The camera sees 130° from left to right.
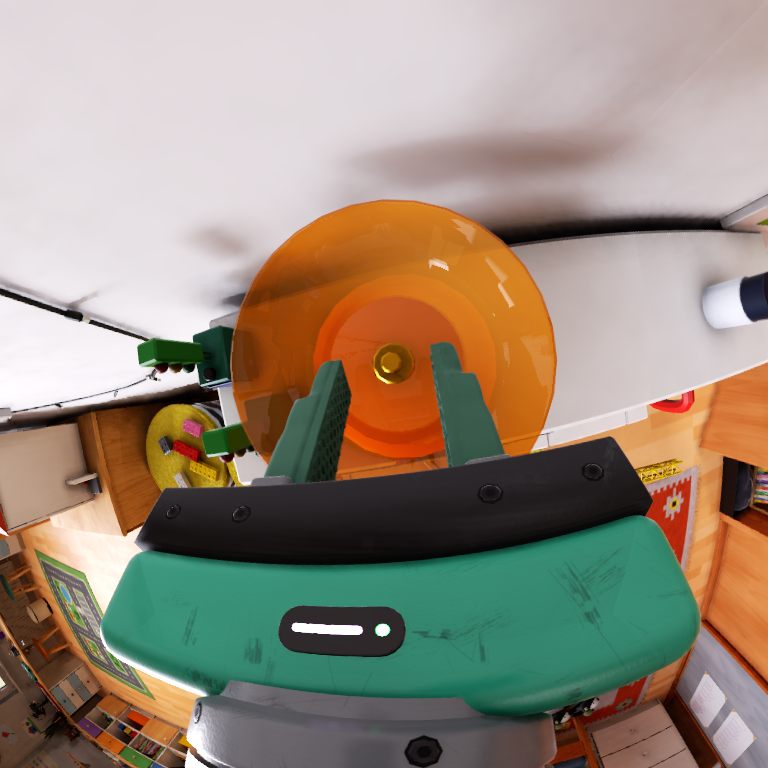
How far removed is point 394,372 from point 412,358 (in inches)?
0.57

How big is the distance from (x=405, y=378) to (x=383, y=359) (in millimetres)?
18

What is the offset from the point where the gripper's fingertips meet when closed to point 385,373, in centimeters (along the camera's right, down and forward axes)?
(-0.2, 0.1, 1.6)

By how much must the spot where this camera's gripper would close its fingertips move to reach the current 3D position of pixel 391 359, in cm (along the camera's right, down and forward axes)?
(0.1, -0.5, 0.3)

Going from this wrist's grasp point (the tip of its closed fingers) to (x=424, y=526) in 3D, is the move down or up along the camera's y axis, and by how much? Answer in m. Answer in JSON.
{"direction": "down", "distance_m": 0.030}

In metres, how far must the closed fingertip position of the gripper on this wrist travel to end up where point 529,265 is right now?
0.18

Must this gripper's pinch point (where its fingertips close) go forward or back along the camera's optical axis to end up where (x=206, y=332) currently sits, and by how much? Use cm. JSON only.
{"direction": "forward", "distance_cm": 8.0}

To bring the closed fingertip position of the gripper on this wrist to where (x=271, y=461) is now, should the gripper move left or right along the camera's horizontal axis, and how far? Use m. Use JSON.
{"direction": "left", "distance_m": 0.036}

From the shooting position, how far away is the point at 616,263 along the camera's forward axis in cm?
23.7

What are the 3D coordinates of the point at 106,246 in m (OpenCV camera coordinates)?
(-0.155, -0.077, 0.133)

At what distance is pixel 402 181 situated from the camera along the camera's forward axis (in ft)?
0.54

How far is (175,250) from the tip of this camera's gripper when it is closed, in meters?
0.15

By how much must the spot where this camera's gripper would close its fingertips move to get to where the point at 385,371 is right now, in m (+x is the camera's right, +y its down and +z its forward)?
(-0.002, 0.000, 0.004)

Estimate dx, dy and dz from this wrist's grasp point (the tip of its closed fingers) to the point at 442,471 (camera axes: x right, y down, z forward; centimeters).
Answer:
(0.9, 2.3, -8.8)

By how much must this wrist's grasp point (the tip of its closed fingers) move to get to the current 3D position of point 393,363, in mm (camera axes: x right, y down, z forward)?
(2, -3, 3)

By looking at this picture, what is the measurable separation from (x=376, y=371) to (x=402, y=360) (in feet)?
0.05

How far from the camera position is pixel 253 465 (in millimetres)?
285

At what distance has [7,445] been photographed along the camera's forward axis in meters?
0.47

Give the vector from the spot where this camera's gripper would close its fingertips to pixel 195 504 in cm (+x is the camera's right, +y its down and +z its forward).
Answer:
(-4.7, 3.4, -8.5)

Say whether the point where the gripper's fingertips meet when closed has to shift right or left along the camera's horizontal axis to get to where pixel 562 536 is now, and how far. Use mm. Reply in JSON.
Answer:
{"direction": "right", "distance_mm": 27}
